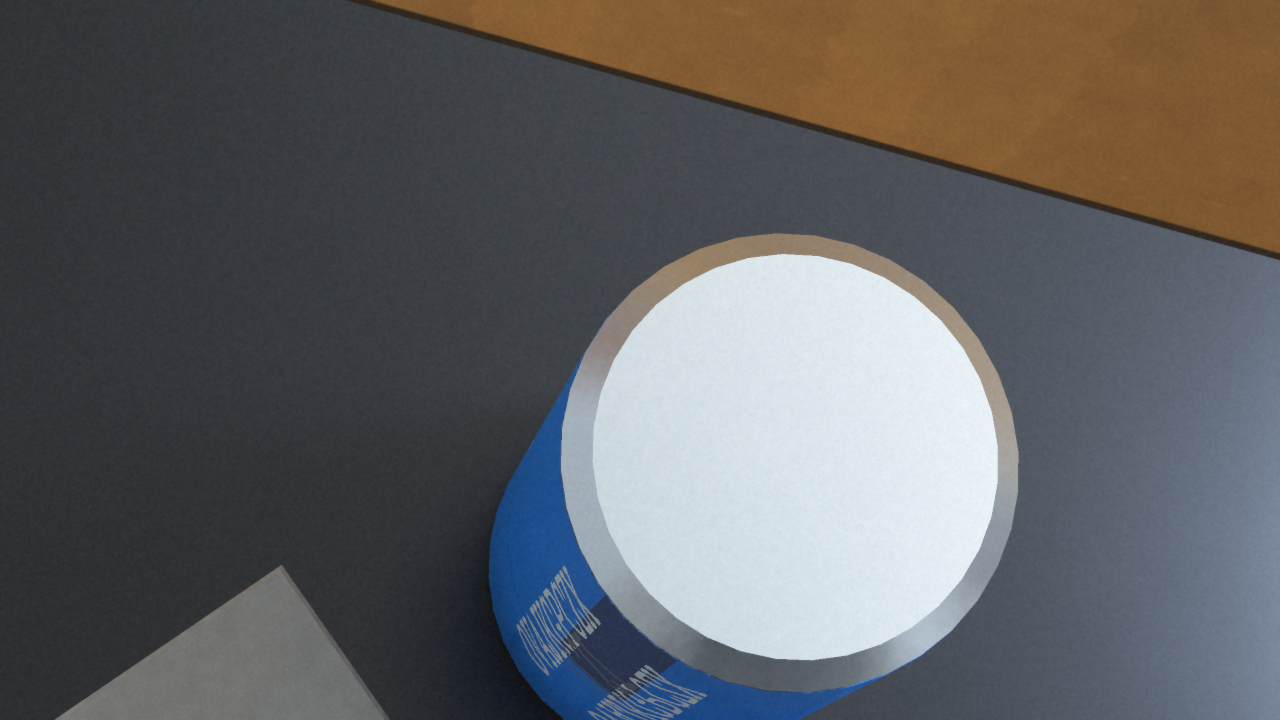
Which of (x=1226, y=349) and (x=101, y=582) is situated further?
(x=1226, y=349)

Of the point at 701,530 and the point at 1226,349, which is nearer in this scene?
the point at 701,530

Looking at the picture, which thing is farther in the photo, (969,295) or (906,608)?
(969,295)

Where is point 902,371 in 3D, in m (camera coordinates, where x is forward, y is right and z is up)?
(0.462, 0.037, -0.002)

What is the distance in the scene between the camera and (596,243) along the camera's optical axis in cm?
58.6

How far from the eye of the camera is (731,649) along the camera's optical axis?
0.45 metres

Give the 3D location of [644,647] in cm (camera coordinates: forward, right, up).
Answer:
(46.0, 0.1, -4.1)

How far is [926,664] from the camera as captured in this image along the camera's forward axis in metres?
0.58

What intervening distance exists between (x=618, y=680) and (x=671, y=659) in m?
0.04

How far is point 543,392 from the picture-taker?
0.58m

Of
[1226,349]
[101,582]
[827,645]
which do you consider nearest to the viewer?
[827,645]

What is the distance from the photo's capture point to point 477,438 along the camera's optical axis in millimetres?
576

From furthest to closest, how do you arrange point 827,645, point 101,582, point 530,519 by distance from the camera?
point 101,582
point 530,519
point 827,645

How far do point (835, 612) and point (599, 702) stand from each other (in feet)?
0.27

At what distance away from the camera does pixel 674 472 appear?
1.492 ft

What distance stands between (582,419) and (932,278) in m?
0.15

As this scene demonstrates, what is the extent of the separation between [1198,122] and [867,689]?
73.7 centimetres

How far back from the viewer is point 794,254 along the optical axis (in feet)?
1.52

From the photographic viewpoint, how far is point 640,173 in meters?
0.59

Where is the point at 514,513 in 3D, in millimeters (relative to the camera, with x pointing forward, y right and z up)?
(523, -20, -25)

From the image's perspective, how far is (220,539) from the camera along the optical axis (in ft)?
1.86

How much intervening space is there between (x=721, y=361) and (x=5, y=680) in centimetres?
16.4
